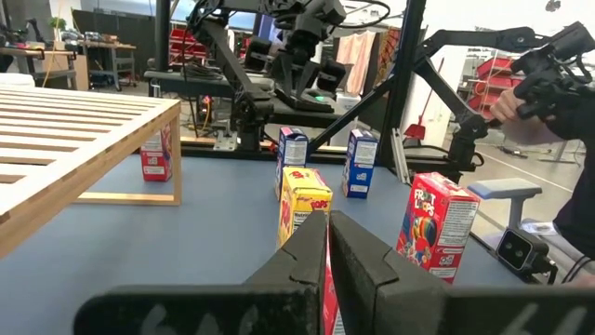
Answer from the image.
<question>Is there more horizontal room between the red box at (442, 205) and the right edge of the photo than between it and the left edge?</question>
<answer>No.</answer>
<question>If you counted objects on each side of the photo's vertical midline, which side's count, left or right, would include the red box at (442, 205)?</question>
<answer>Right.</answer>
